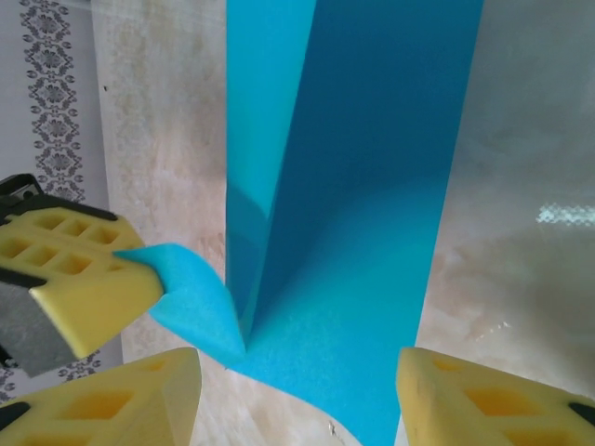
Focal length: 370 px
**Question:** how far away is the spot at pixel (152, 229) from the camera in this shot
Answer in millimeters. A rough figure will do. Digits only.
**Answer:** 415

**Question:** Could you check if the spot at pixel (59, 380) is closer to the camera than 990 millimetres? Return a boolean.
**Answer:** true

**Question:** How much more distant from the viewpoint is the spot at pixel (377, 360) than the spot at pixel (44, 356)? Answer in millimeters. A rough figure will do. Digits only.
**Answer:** 24

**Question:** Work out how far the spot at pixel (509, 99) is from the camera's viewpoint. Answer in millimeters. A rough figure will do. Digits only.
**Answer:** 98

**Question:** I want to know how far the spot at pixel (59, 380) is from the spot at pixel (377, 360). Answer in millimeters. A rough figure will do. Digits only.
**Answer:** 708

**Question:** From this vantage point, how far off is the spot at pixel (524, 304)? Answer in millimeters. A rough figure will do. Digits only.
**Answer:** 98

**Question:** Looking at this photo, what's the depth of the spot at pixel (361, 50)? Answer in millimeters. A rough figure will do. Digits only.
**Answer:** 134

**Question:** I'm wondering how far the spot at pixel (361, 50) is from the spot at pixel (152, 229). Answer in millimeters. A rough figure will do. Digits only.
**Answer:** 346

